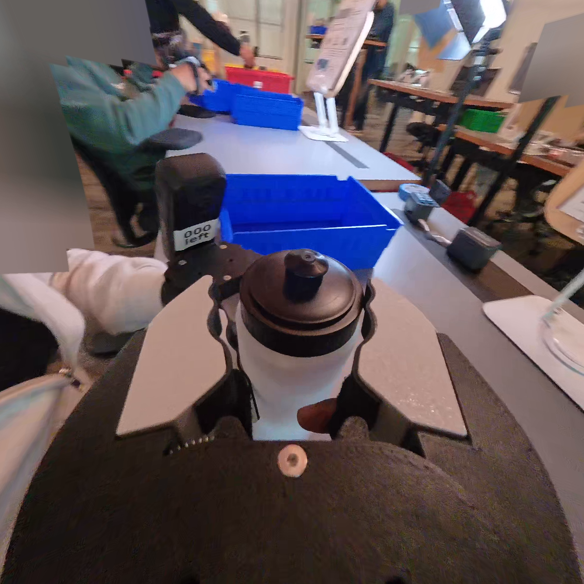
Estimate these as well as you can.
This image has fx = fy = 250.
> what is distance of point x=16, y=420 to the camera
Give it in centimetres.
16 centimetres or so.
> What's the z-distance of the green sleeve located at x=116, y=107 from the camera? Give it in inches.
Looks like 26 inches.
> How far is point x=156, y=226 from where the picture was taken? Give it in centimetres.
Around 101 centimetres.
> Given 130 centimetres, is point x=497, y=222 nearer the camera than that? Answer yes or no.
no
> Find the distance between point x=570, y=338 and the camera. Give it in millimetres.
391 millimetres, roughly.
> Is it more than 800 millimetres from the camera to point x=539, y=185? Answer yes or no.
yes
